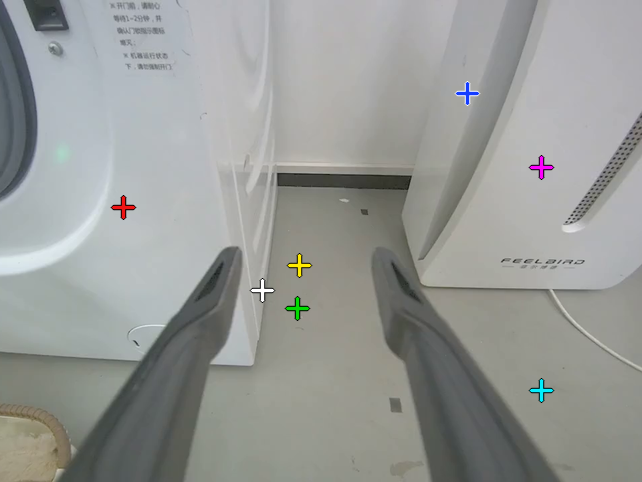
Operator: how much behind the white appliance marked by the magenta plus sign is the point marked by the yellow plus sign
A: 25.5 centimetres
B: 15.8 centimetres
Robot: A
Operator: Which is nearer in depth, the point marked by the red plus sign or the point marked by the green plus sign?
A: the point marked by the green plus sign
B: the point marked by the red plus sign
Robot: B
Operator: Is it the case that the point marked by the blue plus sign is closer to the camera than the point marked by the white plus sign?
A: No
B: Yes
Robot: B
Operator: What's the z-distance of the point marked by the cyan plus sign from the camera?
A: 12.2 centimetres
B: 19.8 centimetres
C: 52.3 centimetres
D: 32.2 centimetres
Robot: C
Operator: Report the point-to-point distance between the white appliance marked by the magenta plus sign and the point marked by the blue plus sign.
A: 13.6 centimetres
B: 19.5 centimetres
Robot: A
